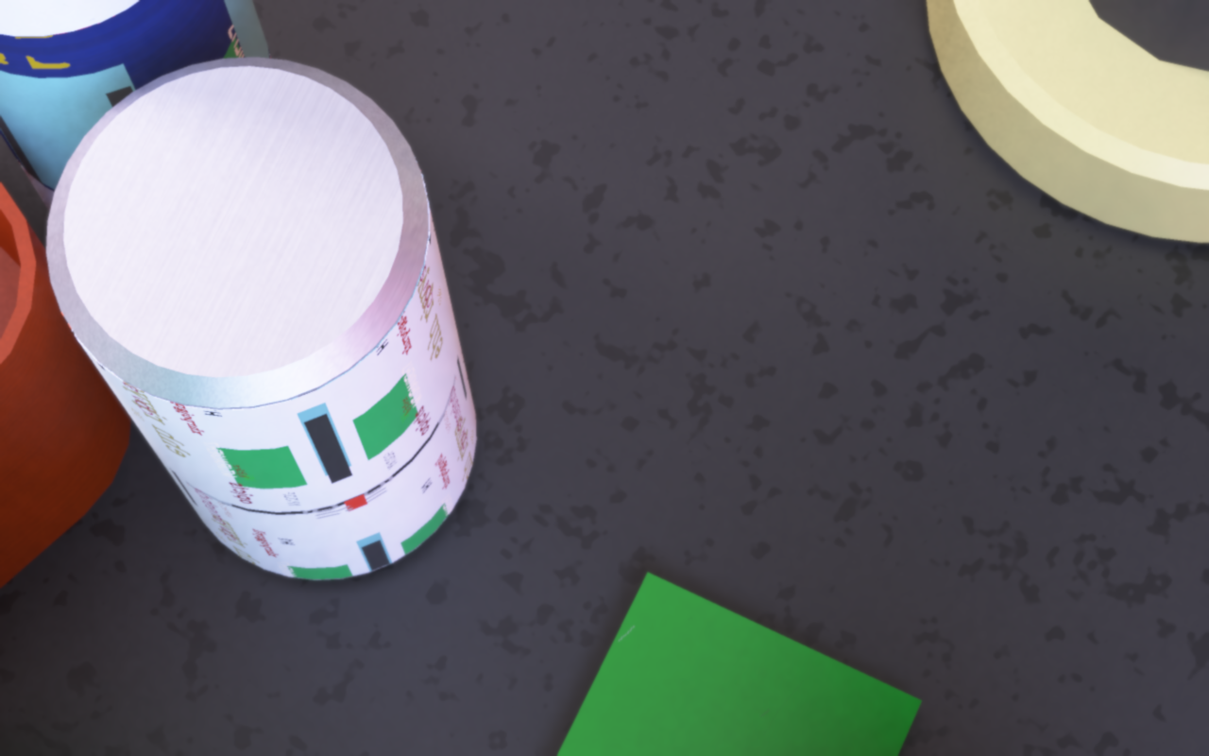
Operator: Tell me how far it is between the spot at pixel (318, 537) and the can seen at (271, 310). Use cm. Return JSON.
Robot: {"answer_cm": 8.6}
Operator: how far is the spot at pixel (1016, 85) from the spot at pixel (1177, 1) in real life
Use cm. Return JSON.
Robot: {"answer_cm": 4.0}
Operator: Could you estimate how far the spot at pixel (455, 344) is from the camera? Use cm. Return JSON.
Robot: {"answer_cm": 42.1}
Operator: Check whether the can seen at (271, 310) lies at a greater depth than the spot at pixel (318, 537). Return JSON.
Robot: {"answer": false}
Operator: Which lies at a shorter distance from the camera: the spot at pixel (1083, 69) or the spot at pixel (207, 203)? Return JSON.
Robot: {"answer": "spot at pixel (207, 203)"}
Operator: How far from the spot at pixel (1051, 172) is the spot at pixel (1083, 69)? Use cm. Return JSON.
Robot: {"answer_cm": 2.6}
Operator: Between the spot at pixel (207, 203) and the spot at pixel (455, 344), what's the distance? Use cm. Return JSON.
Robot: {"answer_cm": 7.2}
